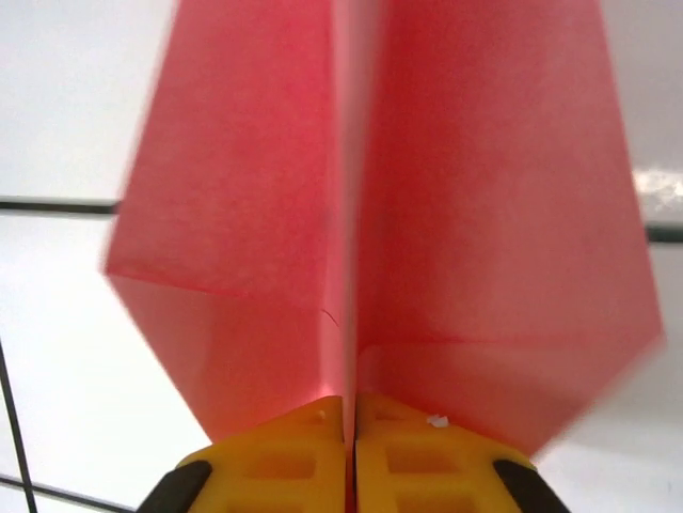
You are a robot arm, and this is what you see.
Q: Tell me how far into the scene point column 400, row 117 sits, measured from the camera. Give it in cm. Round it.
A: 9 cm.
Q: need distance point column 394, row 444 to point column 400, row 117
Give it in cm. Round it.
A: 6 cm.
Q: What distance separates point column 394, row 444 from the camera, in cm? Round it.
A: 7 cm.
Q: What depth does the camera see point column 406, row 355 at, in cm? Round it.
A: 10 cm.
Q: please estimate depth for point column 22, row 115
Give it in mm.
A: 111 mm.
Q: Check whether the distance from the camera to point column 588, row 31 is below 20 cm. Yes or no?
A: Yes.
